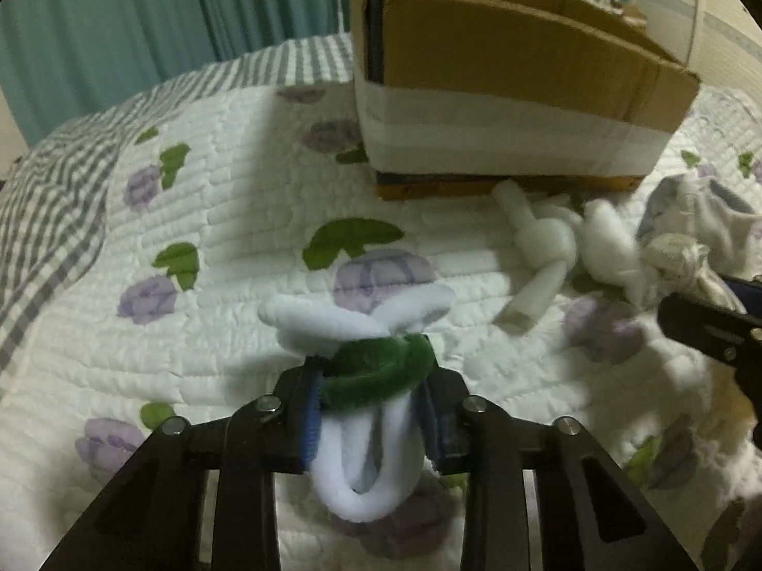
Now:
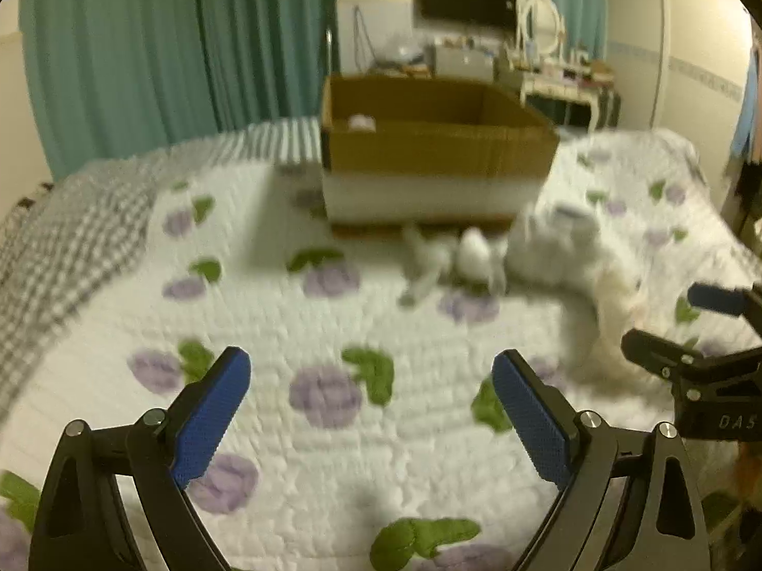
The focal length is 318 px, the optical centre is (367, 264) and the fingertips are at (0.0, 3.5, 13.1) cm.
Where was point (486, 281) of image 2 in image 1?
[629, 289]
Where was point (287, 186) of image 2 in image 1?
[296, 116]
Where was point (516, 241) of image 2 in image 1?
[663, 226]
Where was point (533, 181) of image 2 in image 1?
[664, 131]
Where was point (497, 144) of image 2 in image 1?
[644, 70]
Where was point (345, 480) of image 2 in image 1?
out of view
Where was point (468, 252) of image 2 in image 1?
[604, 240]
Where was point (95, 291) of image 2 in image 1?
[33, 317]
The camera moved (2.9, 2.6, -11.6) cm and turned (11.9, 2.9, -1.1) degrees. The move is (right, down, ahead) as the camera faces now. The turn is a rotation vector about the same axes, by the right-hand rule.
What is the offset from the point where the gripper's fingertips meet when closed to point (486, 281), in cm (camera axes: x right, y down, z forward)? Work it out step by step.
In image 1: (629, 289)
Lens distortion: too large to triangulate
Depth by eye ≈ 23.4 cm
Right of the camera ≈ 9.2 cm
Down from the camera ≈ 1.3 cm
From the fingertips = (right, down, depth) − fingertips = (9.2, 1.3, 23.4) − (0.0, 3.5, 13.1) = (9.2, -2.2, 10.3) cm
Is that point where the fingertips would close? no
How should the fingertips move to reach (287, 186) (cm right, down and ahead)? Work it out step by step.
In image 1: (296, 116)
Lens distortion: too large to triangulate
Depth by eye ≈ 35.0 cm
Right of the camera ≈ -9.2 cm
Down from the camera ≈ -9.1 cm
From the fingertips = (right, down, depth) − fingertips = (-9.2, -9.1, 35.0) − (0.0, 3.5, 13.1) = (-9.2, -12.6, 21.9) cm
Is that point where the fingertips would close? no
